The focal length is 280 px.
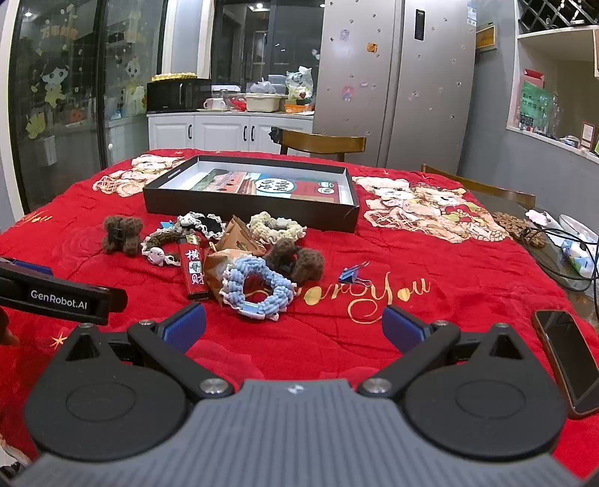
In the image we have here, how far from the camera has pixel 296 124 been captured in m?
1.823

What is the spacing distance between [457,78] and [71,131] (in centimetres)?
241.6

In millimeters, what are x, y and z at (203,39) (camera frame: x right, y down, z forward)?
(-812, -1731, 1889)

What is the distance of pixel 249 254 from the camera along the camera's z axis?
26.5 centimetres

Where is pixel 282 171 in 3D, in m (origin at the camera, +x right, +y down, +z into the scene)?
(-0.028, -0.136, 0.558)

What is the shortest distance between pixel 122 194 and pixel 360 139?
103.2 cm

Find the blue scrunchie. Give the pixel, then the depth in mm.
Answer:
(258, 288), 264 mm

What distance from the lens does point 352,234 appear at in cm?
37.7

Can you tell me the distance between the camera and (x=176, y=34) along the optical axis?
1.859 m

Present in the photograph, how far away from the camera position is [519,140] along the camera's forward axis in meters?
0.937

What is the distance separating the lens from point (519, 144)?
94.6 cm

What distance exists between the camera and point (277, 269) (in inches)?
10.40

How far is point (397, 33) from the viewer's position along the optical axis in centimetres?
115.7

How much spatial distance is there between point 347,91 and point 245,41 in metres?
1.361

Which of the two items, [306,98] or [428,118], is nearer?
[428,118]

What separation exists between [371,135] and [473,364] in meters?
1.585

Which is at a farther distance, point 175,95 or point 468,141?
point 175,95

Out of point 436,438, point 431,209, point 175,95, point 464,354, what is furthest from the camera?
point 175,95
